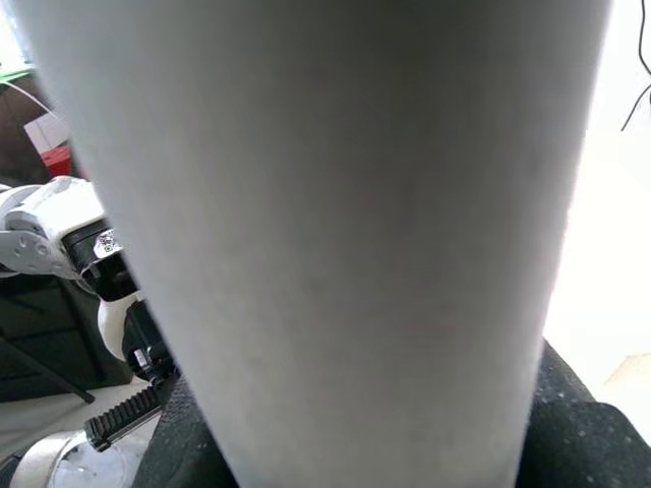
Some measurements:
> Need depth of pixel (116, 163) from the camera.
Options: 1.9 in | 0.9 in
1.9 in
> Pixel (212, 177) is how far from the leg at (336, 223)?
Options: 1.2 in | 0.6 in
0.6 in
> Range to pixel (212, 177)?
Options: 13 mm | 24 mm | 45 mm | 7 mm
45 mm
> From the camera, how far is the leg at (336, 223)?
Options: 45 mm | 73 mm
45 mm
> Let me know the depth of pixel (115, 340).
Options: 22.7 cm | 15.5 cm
22.7 cm
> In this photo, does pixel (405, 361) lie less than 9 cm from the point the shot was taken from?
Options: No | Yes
Yes
